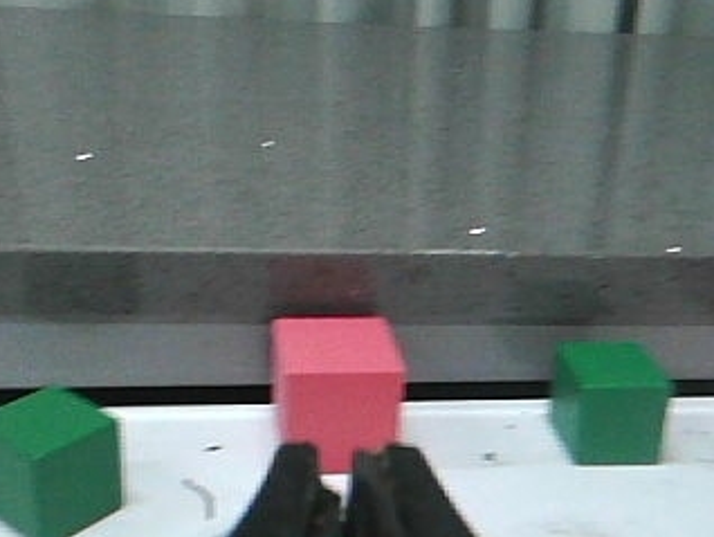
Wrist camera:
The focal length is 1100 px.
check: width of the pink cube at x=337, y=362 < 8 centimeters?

Yes

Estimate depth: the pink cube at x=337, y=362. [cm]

54.5 centimeters

